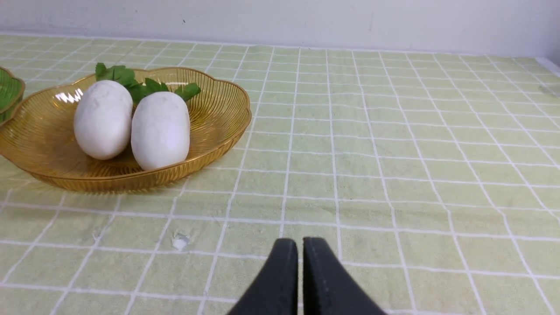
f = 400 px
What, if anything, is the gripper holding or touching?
Nothing

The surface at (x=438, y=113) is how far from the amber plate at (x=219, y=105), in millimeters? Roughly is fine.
285 mm

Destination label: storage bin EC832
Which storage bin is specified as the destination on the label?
Storage bin EC832

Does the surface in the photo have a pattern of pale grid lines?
Yes, pale lines form a grid across the surface.

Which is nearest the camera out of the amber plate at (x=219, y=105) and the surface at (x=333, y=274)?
The surface at (x=333, y=274)

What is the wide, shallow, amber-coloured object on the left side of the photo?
A plate or shallow bowl

